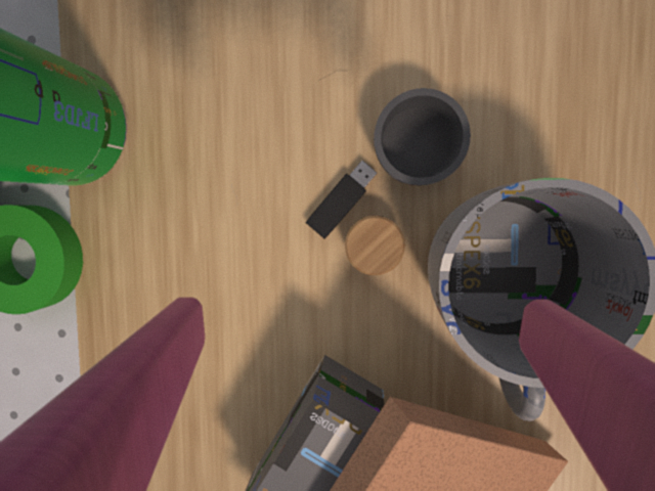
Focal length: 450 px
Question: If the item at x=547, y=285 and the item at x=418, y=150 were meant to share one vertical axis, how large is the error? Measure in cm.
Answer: 8.8 centimeters.

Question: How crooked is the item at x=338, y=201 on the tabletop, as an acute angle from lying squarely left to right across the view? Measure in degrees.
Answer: 50°.

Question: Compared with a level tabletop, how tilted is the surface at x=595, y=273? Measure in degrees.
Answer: 85°.

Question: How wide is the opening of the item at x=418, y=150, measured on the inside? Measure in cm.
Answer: 4.4 centimeters.

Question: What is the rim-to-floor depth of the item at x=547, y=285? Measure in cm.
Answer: 7.5 centimeters.

